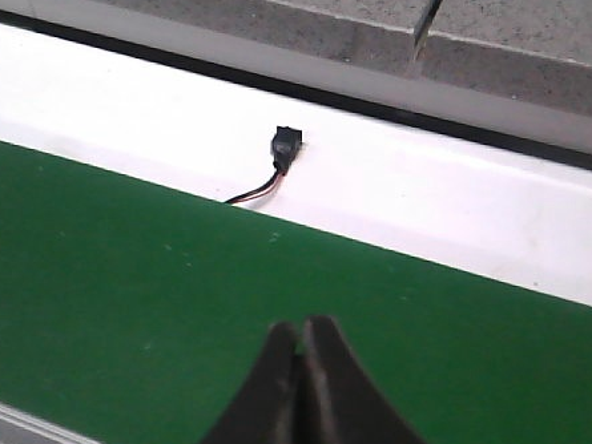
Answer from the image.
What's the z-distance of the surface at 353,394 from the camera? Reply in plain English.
Measured from the camera, the surface at 353,394 is 0.088 metres away.
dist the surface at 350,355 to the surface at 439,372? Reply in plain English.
distance from the surface at 350,355 to the surface at 439,372 is roughly 0.234 metres
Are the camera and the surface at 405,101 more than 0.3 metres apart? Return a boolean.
true
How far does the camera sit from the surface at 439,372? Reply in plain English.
Relative to the camera, the surface at 439,372 sits at a depth of 0.317 metres.
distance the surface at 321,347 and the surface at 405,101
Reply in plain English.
The surface at 321,347 and the surface at 405,101 sit about 0.437 metres from each other.
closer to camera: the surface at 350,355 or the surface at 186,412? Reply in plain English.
Between the surface at 350,355 and the surface at 186,412, the one closer to the camera is the surface at 350,355.
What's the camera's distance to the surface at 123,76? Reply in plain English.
The image puts the surface at 123,76 at a depth of 0.563 metres.
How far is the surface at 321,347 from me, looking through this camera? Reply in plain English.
The camera is separated from the surface at 321,347 by 0.102 metres.
